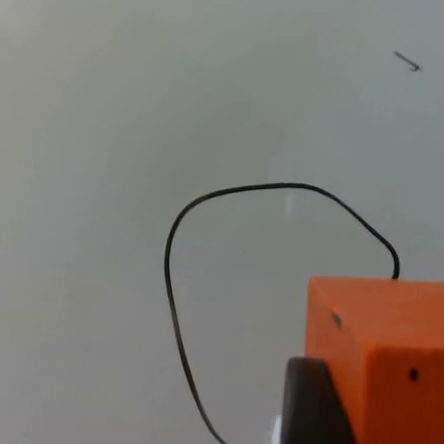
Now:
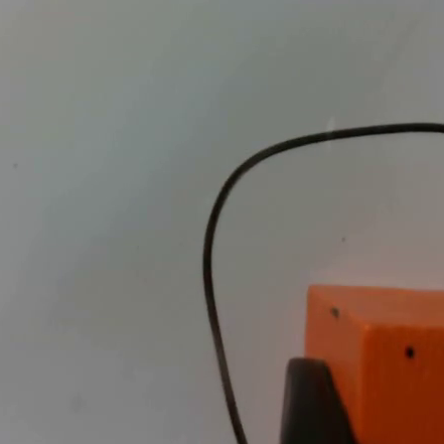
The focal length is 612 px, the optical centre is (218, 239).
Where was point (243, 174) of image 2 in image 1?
[189, 211]
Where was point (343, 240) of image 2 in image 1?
[247, 249]
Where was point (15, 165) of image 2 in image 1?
[55, 205]
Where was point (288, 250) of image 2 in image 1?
[215, 255]
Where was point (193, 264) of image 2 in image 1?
[159, 263]
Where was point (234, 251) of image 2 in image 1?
[183, 255]
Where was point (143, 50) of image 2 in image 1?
[132, 141]
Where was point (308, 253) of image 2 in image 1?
[227, 257]
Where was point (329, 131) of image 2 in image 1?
[238, 187]
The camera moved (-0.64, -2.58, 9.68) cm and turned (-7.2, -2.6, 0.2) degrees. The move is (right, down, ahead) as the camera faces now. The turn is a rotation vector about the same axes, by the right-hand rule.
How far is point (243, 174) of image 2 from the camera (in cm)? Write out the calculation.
Same point in image 1: (189, 211)
Lens distortion: small
With the camera's turn undone = (189, 211) rotated by (7.2, 2.6, -0.2) degrees = (216, 133)
Shift in y = 133 - 174 = -41 px
Pixels from centre = 133 - 239 = -106 px
Depth = (focal length * move down - pixels from centre * move ahead) / shift = (612 * (-2.58) - (-106) * 9.68) / (-41) = (-1578.96 - (-1026.08)) / (-41) = -552.88 / (-41) = 13.5 cm
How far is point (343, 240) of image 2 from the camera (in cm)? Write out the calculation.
Same point in image 1: (247, 249)
Lens distortion: small
With the camera's turn undone = (247, 249) rotated by (7.2, 2.6, -0.2) degrees = (275, 172)
Shift in x = 275 - 343 = -68 px
Pixels from centre = 275 - 218 = 57 px
Depth = (focal length * move right - pixels from centre * move ahead) / shift = (612 * (-0.64) - 57 * 9.68) / (-68) = (-391.68 - 551.76) / (-68) = -943.44 / (-68) = 13.9 cm
